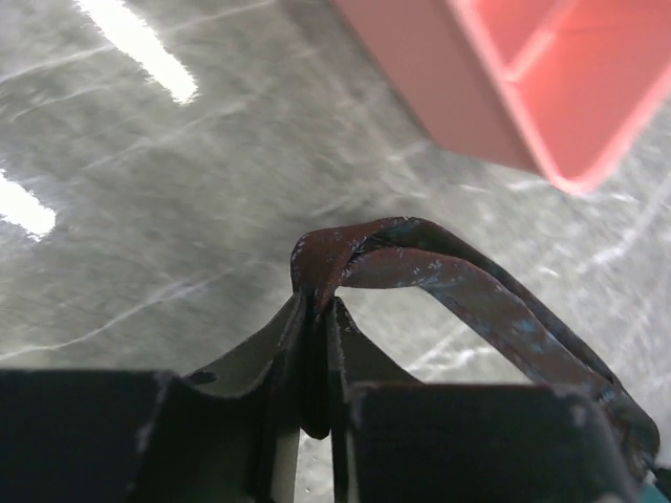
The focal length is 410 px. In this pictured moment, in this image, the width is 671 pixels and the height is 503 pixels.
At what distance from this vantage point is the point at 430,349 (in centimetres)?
29.4

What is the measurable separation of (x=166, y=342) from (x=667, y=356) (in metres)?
0.589

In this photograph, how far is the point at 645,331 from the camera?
453 millimetres

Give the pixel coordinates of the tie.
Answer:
(461, 283)

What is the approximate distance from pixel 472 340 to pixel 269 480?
26.7 cm

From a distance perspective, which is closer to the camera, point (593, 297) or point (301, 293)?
point (301, 293)

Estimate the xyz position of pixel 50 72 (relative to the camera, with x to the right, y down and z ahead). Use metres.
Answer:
(-0.105, -0.067, 0.150)

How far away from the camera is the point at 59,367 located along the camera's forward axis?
18.9 cm

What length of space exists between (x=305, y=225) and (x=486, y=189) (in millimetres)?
132

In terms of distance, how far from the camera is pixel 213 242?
198 millimetres

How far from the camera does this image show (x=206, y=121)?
0.180 meters

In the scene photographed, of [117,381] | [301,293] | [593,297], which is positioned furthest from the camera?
[593,297]

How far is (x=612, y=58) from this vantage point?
0.692 feet

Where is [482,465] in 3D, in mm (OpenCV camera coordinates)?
(11, 16, 30)

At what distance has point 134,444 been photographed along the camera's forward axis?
1.28 inches

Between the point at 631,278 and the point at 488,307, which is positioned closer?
the point at 488,307

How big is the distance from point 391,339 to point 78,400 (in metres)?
0.251

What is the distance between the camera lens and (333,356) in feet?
0.295
